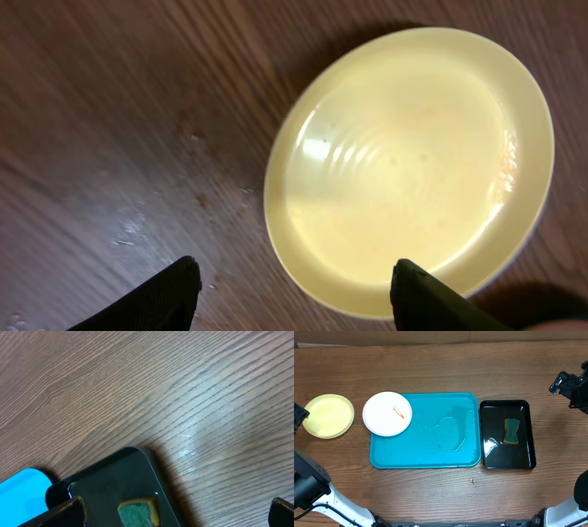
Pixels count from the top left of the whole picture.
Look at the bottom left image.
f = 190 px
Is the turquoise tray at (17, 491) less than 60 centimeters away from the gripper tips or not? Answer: yes
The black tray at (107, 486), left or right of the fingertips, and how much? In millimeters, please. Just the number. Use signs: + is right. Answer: -109
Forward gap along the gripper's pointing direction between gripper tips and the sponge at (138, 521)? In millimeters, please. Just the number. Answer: 122
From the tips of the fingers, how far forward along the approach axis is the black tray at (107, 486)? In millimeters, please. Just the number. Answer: 169
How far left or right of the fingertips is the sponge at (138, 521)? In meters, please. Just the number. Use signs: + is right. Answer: -0.052
